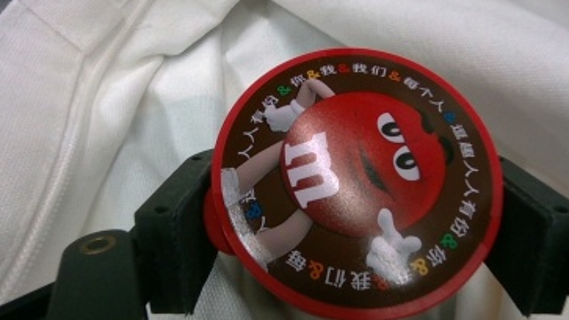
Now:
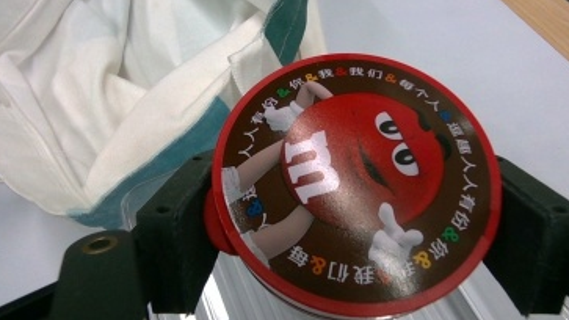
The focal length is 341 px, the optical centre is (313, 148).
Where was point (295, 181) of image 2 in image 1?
moved
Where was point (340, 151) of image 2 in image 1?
moved
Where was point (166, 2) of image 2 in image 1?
hidden
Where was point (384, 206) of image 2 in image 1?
moved
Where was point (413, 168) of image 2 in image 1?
moved
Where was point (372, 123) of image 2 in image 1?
moved
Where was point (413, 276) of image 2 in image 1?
moved
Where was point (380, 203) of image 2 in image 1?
moved
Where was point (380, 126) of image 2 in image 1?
moved
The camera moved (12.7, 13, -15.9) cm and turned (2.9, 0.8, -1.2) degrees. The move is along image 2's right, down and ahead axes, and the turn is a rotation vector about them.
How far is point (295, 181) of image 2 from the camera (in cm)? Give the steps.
Match in image 1: it moved, so can't triangulate
Depth by eye ≈ 7.8 cm
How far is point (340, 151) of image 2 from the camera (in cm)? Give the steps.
Match in image 1: it moved, so can't triangulate
Depth by eye ≈ 8.1 cm
